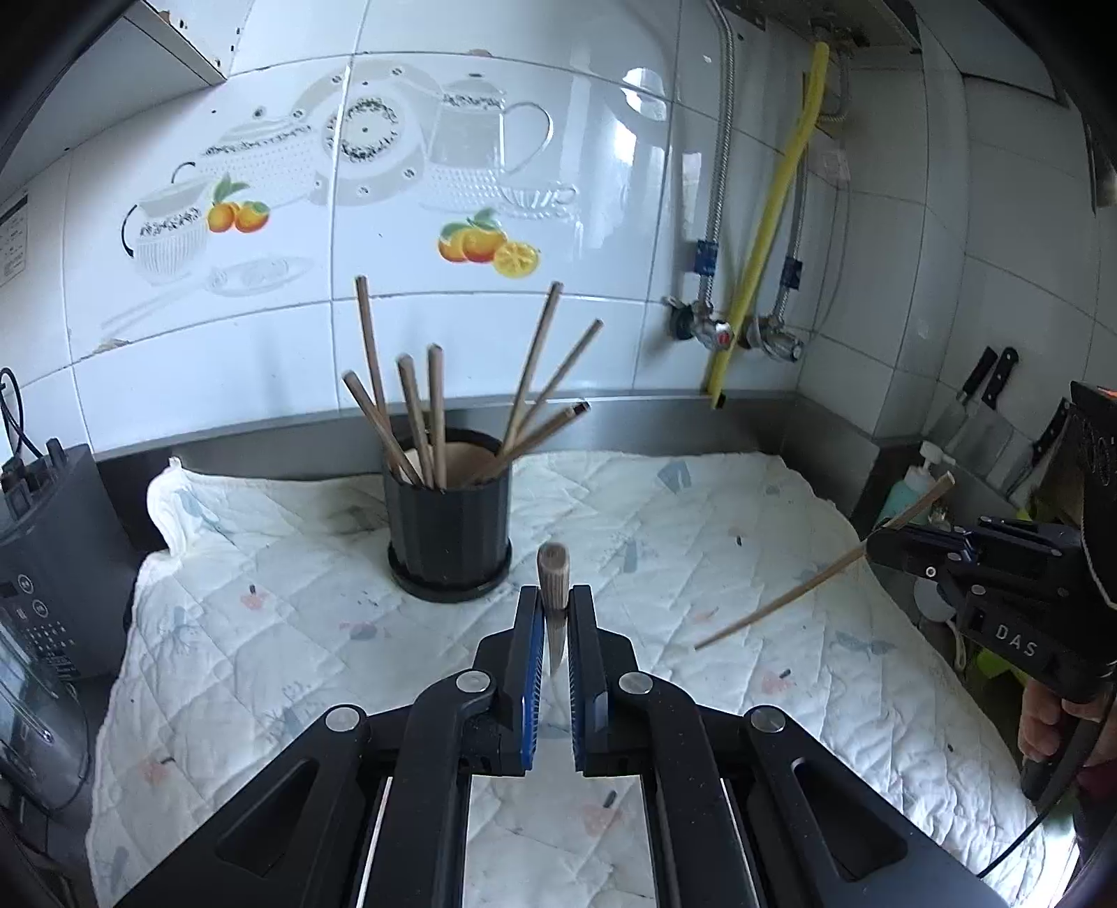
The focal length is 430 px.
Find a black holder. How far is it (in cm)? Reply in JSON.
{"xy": [452, 547], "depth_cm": 32.0}
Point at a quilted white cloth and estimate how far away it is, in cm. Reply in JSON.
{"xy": [273, 612], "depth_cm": 29.3}
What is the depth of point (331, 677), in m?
0.258
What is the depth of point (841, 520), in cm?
46.1
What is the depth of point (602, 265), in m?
0.407
